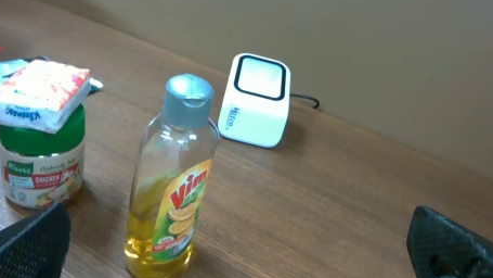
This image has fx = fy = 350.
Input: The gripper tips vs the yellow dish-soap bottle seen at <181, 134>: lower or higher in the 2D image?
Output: lower
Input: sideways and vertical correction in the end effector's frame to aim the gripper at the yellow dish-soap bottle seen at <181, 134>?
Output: left by 38 millimetres / down by 46 millimetres
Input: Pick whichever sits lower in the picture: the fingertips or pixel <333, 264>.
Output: pixel <333, 264>
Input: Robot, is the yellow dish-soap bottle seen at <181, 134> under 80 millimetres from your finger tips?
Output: no
